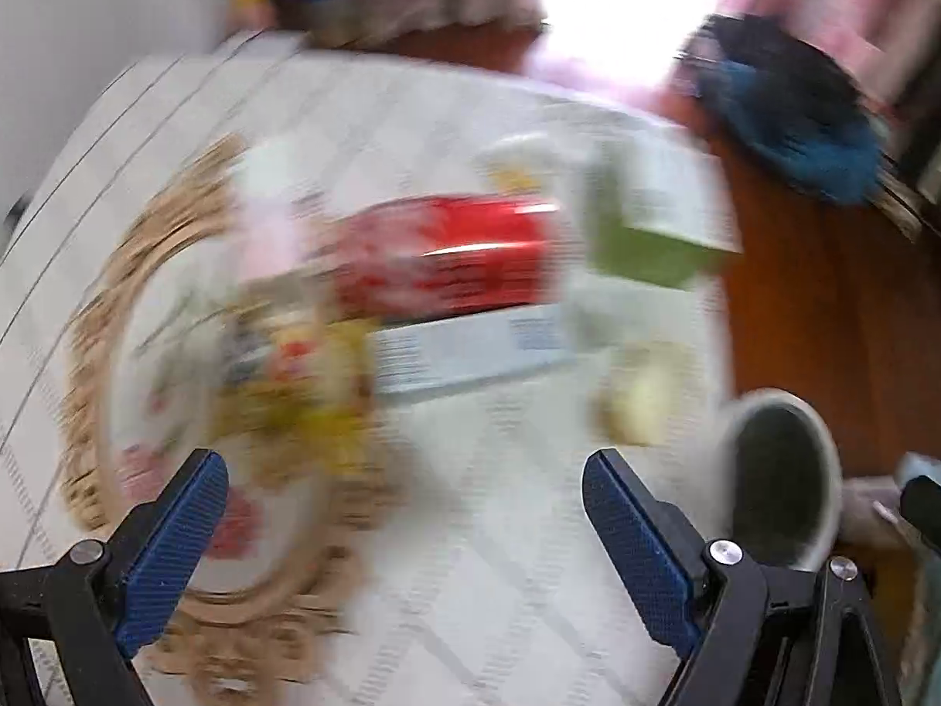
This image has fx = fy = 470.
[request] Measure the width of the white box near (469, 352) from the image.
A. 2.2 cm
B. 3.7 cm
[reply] B
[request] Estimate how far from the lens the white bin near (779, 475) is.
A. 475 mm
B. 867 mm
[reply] A
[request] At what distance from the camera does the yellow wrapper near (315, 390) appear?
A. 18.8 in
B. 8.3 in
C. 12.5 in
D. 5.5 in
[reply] B
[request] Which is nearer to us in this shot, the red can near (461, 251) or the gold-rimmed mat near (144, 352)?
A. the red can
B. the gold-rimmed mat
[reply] A
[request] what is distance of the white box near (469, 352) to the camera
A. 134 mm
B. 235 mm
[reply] B
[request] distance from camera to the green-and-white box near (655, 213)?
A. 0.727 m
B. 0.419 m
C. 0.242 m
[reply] C
